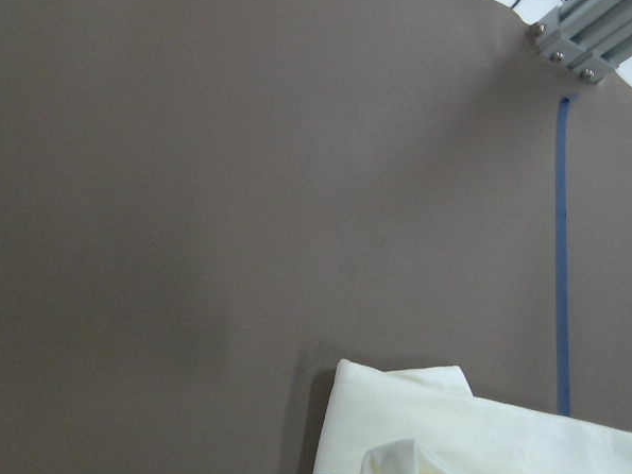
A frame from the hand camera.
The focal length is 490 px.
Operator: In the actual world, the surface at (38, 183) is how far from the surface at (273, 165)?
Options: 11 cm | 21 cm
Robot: 11 cm
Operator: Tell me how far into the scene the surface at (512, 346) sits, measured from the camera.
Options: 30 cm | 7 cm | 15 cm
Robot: 30 cm
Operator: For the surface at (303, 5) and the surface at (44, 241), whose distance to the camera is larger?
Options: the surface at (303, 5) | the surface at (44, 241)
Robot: the surface at (303, 5)
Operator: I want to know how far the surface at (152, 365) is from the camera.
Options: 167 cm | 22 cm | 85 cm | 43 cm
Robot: 22 cm
